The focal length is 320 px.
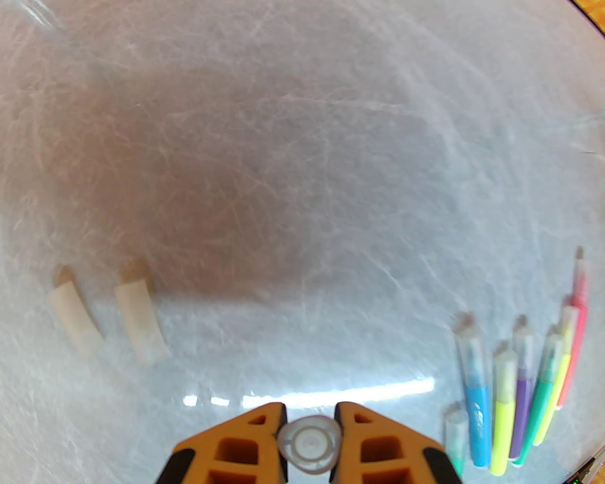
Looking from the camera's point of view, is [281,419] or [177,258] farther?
[177,258]

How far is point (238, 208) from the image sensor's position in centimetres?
13.2

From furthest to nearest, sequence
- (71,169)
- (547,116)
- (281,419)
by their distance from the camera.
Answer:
(547,116) → (71,169) → (281,419)

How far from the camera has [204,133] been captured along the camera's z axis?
126 mm

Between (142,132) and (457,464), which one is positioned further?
(457,464)

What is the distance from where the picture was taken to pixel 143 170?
123mm

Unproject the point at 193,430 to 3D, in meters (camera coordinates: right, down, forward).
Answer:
(-0.057, 0.093, 0.141)

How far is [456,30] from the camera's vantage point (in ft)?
0.44

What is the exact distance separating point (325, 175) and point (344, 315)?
64mm

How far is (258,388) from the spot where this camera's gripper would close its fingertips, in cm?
5.7

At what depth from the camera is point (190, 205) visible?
0.422 feet

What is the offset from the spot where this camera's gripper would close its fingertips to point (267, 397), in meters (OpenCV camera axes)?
(-0.011, 0.024, 0.052)

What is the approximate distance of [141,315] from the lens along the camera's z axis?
5.02 inches

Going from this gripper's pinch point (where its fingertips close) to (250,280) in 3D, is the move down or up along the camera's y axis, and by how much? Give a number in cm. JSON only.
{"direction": "up", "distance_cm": 3.4}

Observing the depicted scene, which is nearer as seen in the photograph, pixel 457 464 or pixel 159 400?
pixel 159 400

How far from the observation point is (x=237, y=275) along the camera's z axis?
0.444 feet

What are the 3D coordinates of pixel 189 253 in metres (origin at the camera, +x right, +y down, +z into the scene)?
(-0.048, 0.000, 0.131)

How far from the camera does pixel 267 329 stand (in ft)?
0.46

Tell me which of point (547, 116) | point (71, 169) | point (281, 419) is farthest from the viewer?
point (547, 116)

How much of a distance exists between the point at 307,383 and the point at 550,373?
193mm

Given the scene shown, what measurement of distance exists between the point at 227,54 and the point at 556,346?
29.0cm

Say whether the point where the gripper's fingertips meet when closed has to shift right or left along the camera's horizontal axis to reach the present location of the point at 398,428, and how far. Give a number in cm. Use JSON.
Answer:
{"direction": "right", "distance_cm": 3.1}

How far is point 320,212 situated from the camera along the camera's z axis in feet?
0.45

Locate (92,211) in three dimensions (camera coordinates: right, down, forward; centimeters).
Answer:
(-9.6, -2.0, 12.1)

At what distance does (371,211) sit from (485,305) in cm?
9.0

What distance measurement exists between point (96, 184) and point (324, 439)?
0.14 meters
